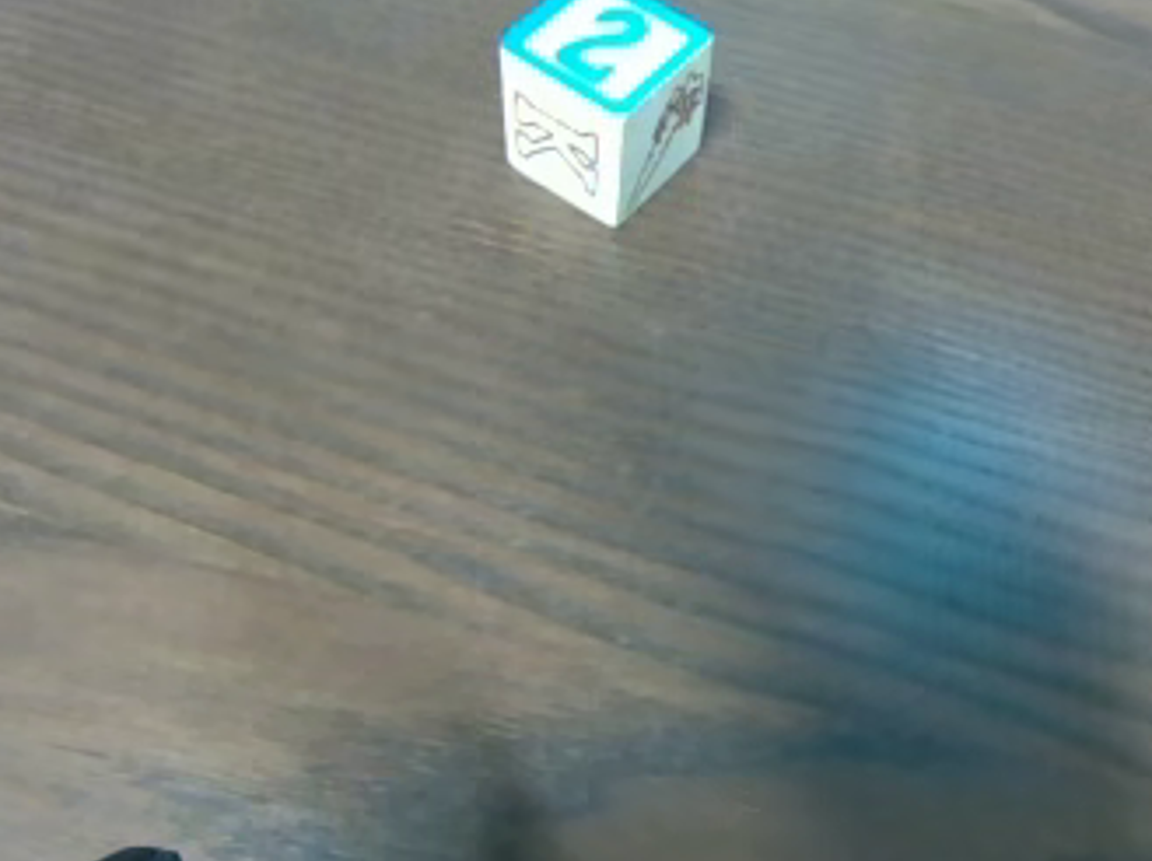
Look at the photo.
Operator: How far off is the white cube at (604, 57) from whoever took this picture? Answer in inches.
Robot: about 8.1 in
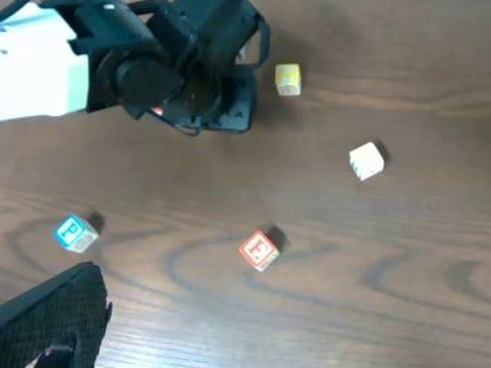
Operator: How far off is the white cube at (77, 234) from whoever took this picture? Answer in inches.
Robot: about 19.7 in
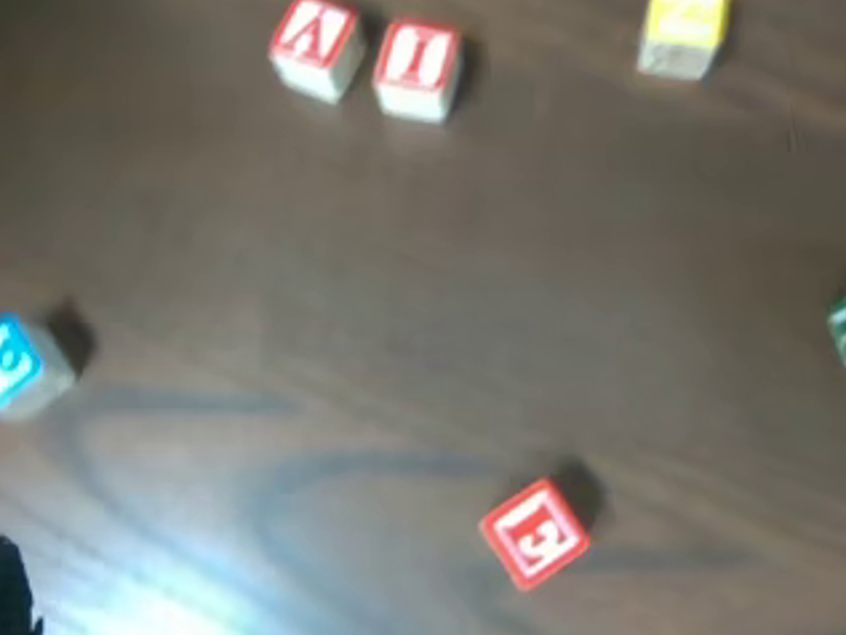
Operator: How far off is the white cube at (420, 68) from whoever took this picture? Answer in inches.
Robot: about 14.5 in
